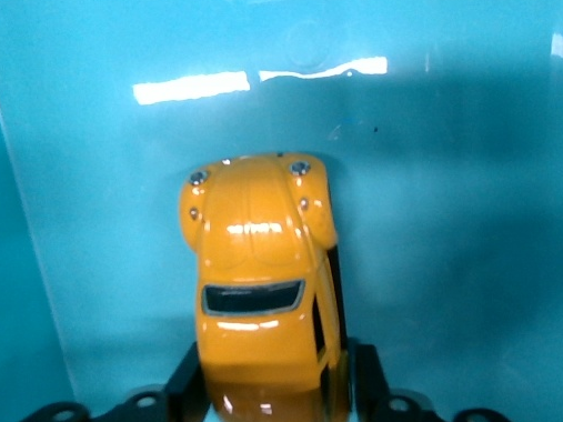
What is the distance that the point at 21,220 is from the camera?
169mm

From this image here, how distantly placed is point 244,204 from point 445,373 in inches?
4.12

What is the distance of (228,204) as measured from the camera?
0.13 metres

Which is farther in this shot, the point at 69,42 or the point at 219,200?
the point at 69,42

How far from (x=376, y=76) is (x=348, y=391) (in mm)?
105

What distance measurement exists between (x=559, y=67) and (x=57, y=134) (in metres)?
0.17

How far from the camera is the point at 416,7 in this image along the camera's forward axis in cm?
13.2

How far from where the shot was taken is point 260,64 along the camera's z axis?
0.476 feet

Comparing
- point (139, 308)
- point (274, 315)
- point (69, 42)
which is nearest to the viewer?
point (274, 315)

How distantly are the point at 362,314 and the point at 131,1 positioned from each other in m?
0.14

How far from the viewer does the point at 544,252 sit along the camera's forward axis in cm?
14.4

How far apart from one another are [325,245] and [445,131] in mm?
57

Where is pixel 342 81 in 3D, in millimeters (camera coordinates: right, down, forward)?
(20, -43, 142)

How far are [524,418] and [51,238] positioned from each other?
19.8 cm

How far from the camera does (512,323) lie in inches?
5.98

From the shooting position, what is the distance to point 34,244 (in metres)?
0.17

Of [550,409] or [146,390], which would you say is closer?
[146,390]

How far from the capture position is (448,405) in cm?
16.5

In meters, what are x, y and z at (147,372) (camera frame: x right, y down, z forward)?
(-0.056, 0.068, 0.183)

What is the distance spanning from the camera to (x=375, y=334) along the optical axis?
0.16 metres

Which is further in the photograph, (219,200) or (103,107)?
(103,107)

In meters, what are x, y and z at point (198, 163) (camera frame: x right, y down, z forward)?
(-0.030, -0.017, 0.157)

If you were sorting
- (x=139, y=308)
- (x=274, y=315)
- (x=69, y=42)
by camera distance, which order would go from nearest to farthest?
(x=274, y=315)
(x=69, y=42)
(x=139, y=308)
